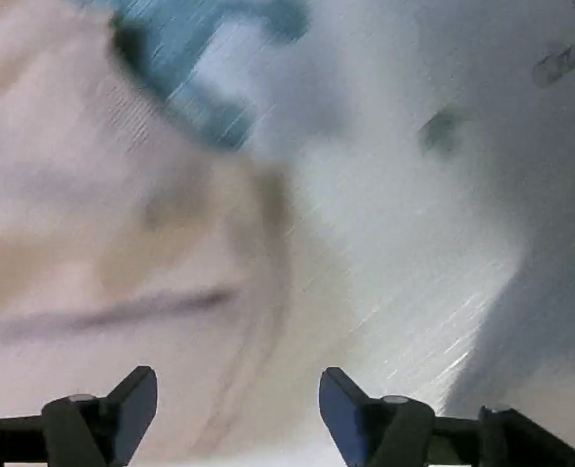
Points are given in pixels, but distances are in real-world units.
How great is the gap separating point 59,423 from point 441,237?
19.1cm

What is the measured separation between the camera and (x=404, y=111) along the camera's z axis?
21.8 cm

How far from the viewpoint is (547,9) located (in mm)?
194

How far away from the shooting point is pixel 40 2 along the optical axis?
0.241 meters

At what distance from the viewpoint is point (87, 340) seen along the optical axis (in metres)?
0.261

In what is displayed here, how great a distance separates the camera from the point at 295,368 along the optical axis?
0.807 ft

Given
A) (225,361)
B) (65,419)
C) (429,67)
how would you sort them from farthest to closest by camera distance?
(225,361) > (429,67) > (65,419)

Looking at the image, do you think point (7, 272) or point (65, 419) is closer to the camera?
point (65, 419)

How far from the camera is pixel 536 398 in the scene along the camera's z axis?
0.718 feet

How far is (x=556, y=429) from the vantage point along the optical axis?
0.221 meters

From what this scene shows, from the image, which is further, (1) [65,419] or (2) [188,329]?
(2) [188,329]

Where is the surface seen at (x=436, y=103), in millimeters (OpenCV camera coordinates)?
(73, -64, 214)

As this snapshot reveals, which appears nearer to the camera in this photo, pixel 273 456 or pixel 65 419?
pixel 65 419

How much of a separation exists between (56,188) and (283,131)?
14.2cm

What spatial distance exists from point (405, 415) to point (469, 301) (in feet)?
0.482

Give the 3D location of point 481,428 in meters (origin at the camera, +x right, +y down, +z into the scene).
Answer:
(0.042, 0.040, 0.087)

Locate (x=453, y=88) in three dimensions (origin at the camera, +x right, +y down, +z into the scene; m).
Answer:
(0.082, -0.072, 0.211)

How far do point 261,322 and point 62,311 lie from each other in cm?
12.5

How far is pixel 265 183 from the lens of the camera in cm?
23.6

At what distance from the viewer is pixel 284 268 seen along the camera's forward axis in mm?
239

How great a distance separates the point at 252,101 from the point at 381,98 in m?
0.065

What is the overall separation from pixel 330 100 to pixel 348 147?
25 millimetres

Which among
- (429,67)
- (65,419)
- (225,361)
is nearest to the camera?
(65,419)
